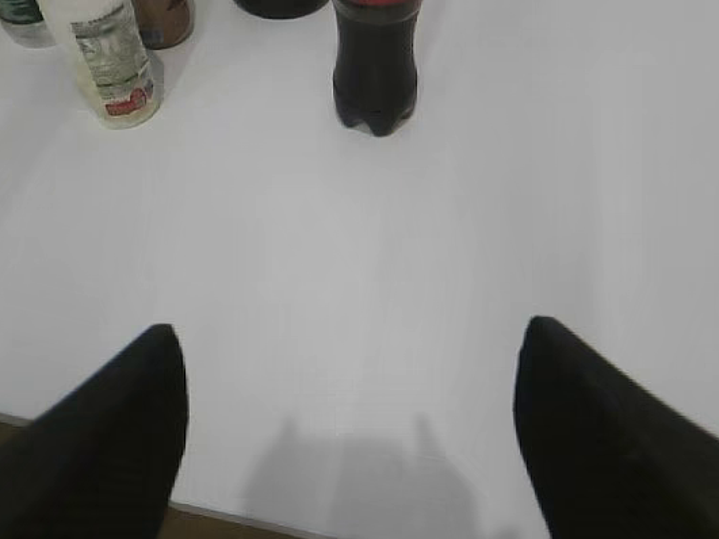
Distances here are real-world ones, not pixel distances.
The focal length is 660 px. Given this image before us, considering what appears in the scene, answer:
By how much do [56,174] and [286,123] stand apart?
15.9cm

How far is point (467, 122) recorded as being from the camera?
0.470 metres

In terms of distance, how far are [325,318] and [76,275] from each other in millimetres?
154

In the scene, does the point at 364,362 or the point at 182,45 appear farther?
the point at 182,45

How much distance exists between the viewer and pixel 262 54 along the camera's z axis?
1.688 ft

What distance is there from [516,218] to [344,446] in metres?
0.180

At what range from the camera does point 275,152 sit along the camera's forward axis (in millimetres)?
457

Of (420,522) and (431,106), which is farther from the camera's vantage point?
(431,106)

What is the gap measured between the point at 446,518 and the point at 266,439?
3.83 inches

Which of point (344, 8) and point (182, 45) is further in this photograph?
point (182, 45)

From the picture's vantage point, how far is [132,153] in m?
0.458

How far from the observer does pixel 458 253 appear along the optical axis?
0.409m

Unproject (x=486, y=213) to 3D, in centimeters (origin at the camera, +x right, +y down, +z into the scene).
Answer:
(8.2, -3.6, 42.5)

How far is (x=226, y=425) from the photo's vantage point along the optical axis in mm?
351

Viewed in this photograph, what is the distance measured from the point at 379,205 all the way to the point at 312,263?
6.2 centimetres

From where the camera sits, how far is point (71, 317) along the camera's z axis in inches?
15.30

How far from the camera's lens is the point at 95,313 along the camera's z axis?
1.277 feet

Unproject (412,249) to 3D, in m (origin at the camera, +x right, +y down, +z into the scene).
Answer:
(0.033, -0.012, 0.411)

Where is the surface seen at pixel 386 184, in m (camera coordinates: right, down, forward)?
(0.018, -0.056, 0.439)

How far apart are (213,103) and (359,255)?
174 mm

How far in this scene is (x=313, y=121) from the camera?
0.474m
